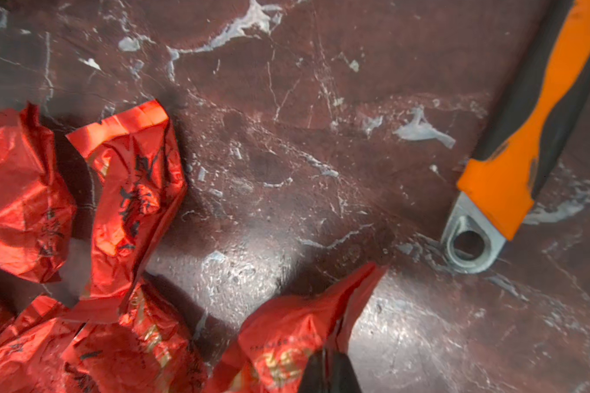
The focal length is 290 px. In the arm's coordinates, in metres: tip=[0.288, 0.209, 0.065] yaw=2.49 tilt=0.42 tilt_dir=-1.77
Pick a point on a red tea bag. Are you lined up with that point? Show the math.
Red tea bag: pixel (19, 204)
Where the gripper would land: (347, 298)
Gap right in the picture ≈ -0.164 m
Gap up in the picture ≈ 0.043 m
Picture right, in the arm's axes = (cos(yaw), sin(yaw)) = (cos(2.49), sin(2.49)) = (-0.795, 0.606)
Picture up, in the arm's axes = (-sin(yaw), cos(yaw)) = (-0.606, -0.795)
Move = gap right * picture right + gap up * picture up = -0.164 * (-0.795, 0.606) + 0.043 * (-0.606, -0.795) = (0.104, -0.134) m
Target = tip + move = (0.288, 0.209) + (0.104, -0.134) = (0.392, 0.075) m
Distance to move = sqrt(0.104^2 + (-0.134)^2) = 0.170 m
Lined up (within 0.02 m)? 0.170 >= 0.02, so no
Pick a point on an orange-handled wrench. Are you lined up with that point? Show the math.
Orange-handled wrench: pixel (519, 146)
Where the gripper would land: (347, 298)
Gap right in the picture ≈ 0.066 m
Gap up in the picture ≈ 0.070 m
Picture right, in the arm's axes = (cos(yaw), sin(yaw)) = (cos(2.49), sin(2.49)) = (-0.795, 0.606)
Picture up, in the arm's axes = (-sin(yaw), cos(yaw)) = (-0.606, -0.795)
Move = gap right * picture right + gap up * picture up = 0.066 * (-0.795, 0.606) + 0.070 * (-0.606, -0.795) = (-0.095, -0.016) m
Target = tip + move = (0.288, 0.209) + (-0.095, -0.016) = (0.193, 0.193) m
Distance to move = sqrt((-0.095)^2 + (-0.016)^2) = 0.096 m
Lined up (within 0.02 m)? 0.096 >= 0.02, so no
